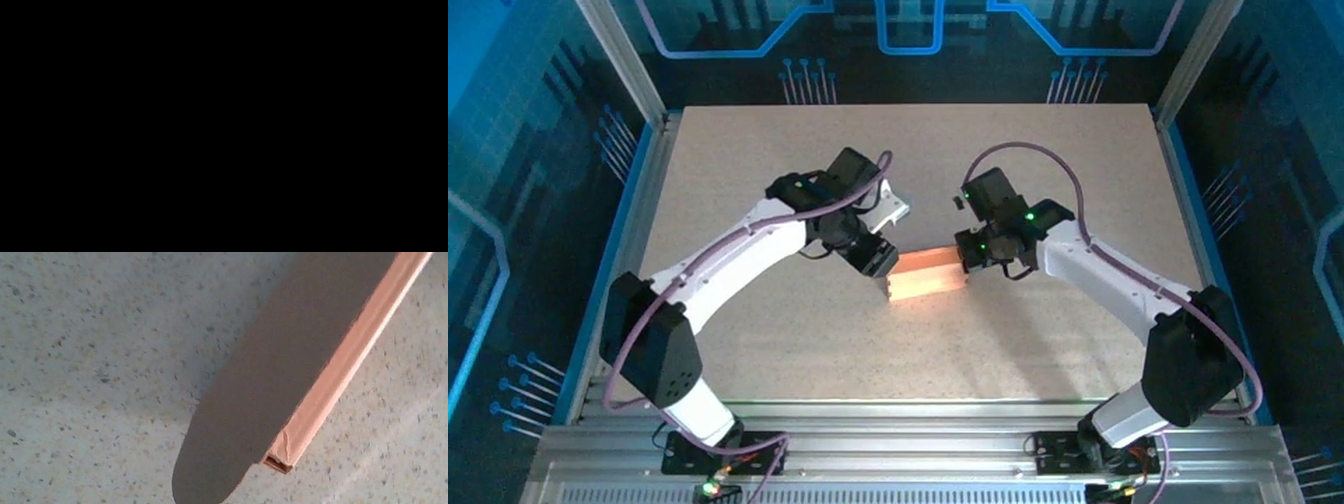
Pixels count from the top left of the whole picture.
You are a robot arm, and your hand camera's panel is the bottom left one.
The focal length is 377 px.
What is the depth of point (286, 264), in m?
0.239
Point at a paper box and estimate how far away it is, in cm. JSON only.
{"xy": [327, 324], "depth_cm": 11.7}
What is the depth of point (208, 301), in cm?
23.6
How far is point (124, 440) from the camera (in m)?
0.234
